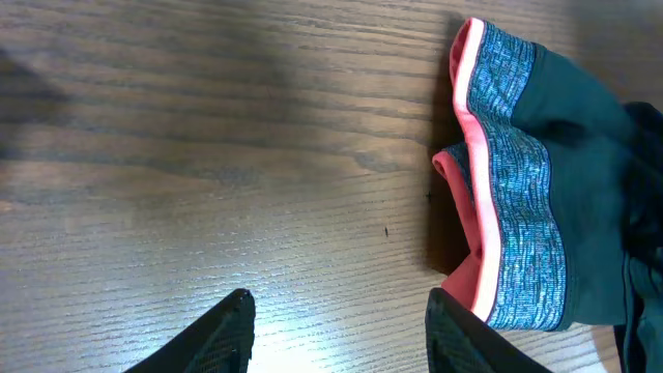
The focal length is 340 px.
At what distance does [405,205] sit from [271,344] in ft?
0.367

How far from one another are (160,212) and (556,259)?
0.668ft

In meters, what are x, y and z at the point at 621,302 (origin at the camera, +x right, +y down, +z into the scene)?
(0.186, 0.075, 0.215)

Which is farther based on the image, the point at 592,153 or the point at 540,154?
the point at 592,153

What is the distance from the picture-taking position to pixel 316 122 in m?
0.197

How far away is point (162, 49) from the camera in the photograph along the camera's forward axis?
17.3 centimetres

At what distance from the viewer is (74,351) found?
153mm

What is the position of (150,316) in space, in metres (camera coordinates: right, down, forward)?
(-0.090, 0.063, 0.163)

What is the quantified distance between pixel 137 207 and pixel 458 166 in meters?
0.172

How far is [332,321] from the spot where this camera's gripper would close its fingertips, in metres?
0.106

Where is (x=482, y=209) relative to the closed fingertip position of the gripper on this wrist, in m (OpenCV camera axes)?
(0.074, -0.022, 0.070)

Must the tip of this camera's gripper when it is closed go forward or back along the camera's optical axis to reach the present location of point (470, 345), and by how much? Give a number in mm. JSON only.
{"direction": "back", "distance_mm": 31}

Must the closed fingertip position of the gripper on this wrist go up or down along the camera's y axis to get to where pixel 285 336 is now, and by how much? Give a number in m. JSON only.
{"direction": "down", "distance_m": 0.048}

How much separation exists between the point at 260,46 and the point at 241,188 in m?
0.081

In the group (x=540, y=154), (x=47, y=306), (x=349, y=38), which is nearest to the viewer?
(x=47, y=306)

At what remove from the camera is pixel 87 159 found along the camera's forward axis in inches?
6.27

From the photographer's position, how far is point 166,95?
172mm

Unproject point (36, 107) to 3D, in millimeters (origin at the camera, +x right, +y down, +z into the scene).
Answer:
(-138, -37, 154)

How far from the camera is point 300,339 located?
186mm

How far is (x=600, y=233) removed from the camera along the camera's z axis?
0.210 meters

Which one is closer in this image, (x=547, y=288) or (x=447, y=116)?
(x=547, y=288)

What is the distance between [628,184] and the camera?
223mm

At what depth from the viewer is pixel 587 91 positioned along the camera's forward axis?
22.5cm

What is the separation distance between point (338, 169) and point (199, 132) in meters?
0.079

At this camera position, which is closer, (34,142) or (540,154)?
(34,142)

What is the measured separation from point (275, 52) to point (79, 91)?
99 mm

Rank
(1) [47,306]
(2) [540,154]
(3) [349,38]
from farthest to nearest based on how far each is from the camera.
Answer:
(3) [349,38], (2) [540,154], (1) [47,306]
